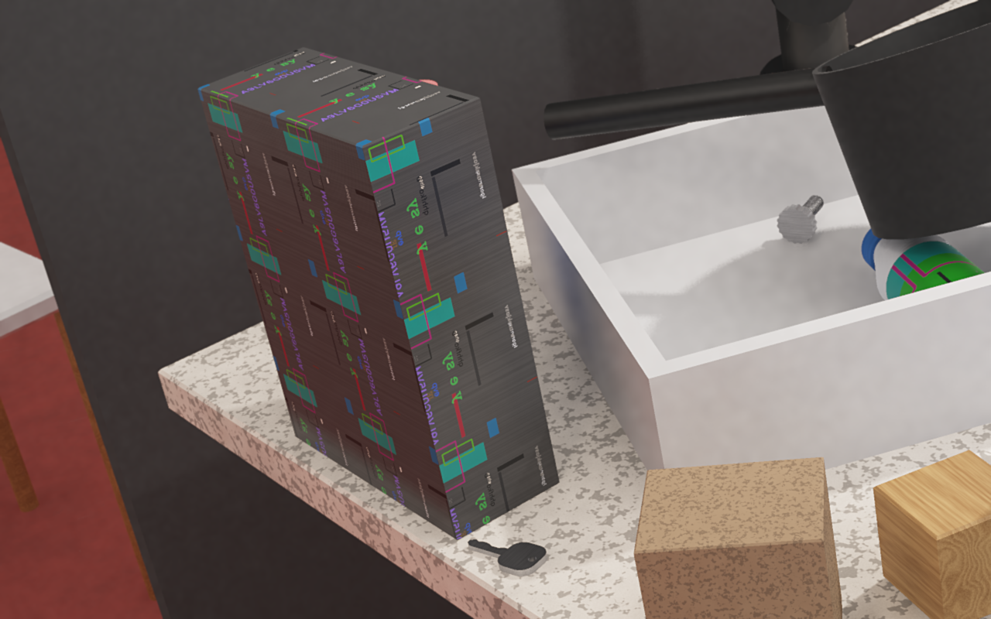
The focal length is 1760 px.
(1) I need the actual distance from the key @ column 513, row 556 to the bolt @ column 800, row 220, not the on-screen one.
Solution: 342 millimeters
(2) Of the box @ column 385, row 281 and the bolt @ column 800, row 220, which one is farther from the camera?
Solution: the bolt
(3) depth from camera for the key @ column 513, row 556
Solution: 835 millimeters
